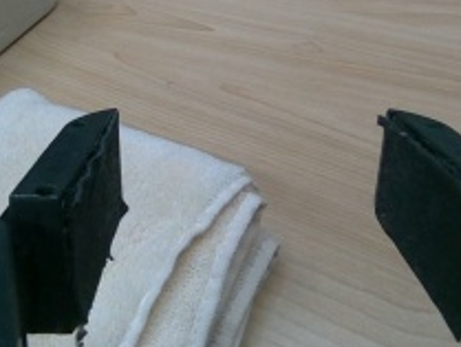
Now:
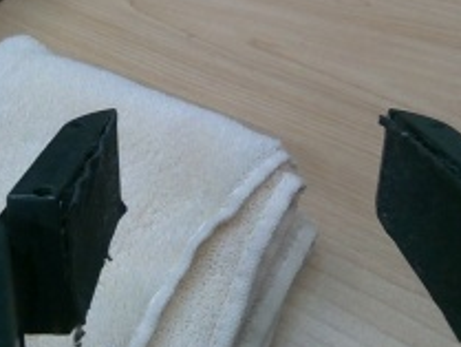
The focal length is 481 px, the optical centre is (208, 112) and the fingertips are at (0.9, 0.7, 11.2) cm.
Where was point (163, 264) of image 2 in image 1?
[151, 271]
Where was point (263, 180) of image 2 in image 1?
[230, 199]
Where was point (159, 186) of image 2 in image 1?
[146, 209]
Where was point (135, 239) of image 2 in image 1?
[127, 253]
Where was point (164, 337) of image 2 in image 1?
[153, 330]
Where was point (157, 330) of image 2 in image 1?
[148, 325]
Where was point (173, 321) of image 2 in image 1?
[160, 317]
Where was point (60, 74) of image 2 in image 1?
[59, 120]
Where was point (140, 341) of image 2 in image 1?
[134, 333]
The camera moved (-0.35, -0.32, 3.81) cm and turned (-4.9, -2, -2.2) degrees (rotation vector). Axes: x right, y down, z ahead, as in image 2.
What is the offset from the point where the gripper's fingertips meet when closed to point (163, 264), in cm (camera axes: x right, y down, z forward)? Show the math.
In image 1: (151, 271)
Lens distortion: small
With the camera's turn undone = (151, 271) rotated by (4.9, 2, 2.2) degrees = (164, 224)
Disparity in y = 224 - 264 = -40 px
Pixels from centre = 224 - 112 = 112 px
Depth = (focal length × move down - pixels from centre × move ahead) / disparity = (481 × (-0.32) - 112 × 3.81) / (-40) = (-153.92 - 426.72) / (-40) = -580.64 / (-40) = 14.5 cm
Right of the camera = (x - centre x) × depth / focal length = (163 - 208) × 14.5 / 481 = -1.4 cm
Down from the camera = (y - centre y) × depth / focal length = (264 - 112) × 14.5 / 481 = 4.6 cm
From the fingertips = (right, down, depth) - fingertips = (-1.4, 4.6, 14.5) - (0.9, 0.7, 11.2) = (-2.3, 3.9, 3.3) cm
If I closed now, would that point be between the fingertips? no
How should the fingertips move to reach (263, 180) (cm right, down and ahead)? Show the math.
In image 1: (230, 199)
Lens distortion: small
With the camera's turn undone = (230, 199) rotated by (4.9, 2, 2.2) degrees = (244, 158)
Disparity in y = 158 - 180 = -22 px
Pixels from centre = 158 - 112 = 46 px
Depth = (focal length × move down - pixels from centre × move ahead) / disparity = (481 × (-0.32) - 46 × 3.81) / (-22) = (-153.92 - 175.26) / (-22) = -329.18 / (-22) = 15.0 cm
Right of the camera = (x - centre x) × depth / focal length = (263 - 208) × 15.0 / 481 = 1.7 cm
Down from the camera = (y - centre y) × depth / focal length = (180 - 112) × 15.0 / 481 = 2.1 cm
From the fingertips = (right, down, depth) - fingertips = (1.7, 2.1, 15.0) - (0.9, 0.7, 11.2) = (0.8, 1.4, 3.8) cm
If I closed now, would that point be between the fingertips? no
